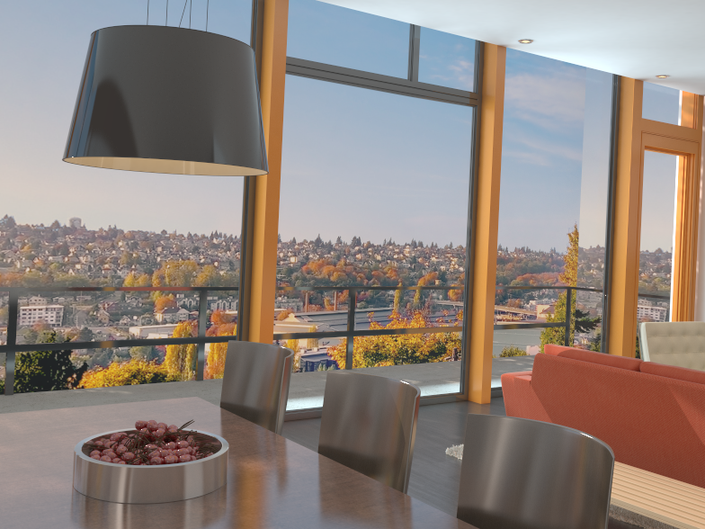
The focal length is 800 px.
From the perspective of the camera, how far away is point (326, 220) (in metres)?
6.22

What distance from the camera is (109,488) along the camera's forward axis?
2.12m

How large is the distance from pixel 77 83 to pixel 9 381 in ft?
6.26

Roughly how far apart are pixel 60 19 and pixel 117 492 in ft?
12.5

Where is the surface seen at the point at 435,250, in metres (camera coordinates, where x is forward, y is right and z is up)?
(6.87, 0.72, 0.12)

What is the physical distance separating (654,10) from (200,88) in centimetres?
463

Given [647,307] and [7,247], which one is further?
[647,307]

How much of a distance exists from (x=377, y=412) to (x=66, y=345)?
313 cm

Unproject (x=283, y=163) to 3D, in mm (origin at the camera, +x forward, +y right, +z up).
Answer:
(5973, -516, 760)

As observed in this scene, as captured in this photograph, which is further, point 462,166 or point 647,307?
point 647,307

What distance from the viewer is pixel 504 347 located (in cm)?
741

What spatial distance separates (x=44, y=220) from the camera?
5027mm

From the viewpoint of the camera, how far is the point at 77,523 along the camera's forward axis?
1.96 meters

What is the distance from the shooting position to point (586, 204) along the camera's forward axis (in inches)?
314

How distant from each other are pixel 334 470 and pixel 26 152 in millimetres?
3413

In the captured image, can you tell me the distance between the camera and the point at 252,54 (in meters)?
2.22

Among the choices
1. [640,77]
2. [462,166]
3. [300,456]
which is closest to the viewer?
[300,456]

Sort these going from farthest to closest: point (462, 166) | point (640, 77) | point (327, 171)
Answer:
point (640, 77)
point (462, 166)
point (327, 171)

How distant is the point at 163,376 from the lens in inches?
218

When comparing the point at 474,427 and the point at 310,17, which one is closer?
the point at 474,427

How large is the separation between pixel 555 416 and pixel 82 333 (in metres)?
3.00

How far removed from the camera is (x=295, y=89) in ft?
19.6

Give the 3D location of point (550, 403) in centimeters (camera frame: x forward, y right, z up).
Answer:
(455, 113, -79)
